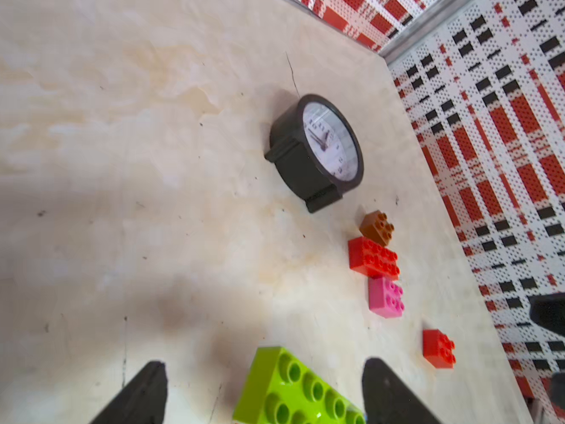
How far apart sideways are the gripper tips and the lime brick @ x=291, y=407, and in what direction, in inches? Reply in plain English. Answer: Lining my fingers up with the lime brick @ x=291, y=407 takes a sideways move of 0.5 inches right.
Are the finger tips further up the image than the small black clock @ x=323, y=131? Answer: No.
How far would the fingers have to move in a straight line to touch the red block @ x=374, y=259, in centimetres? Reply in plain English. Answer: The gap between the jaw tips and the red block @ x=374, y=259 is about 24.2 centimetres.
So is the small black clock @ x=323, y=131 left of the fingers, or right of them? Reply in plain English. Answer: With respect to the fingers, the small black clock @ x=323, y=131 is located on the right.
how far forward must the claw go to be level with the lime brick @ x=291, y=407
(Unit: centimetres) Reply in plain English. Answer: Counting only the direction the gripper points, the lime brick @ x=291, y=407 is ahead of the jaw tips by 1.4 centimetres.
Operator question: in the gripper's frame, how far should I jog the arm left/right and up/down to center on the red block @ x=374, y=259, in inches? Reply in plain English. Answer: Aligning the claw with the red block @ x=374, y=259 in the end effector's frame takes 4.7 inches right and 3.7 inches down.
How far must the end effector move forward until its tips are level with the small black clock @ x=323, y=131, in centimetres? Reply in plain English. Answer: Looking down the gripper's axis, the fingertips are behind the small black clock @ x=323, y=131 by 25.5 centimetres.
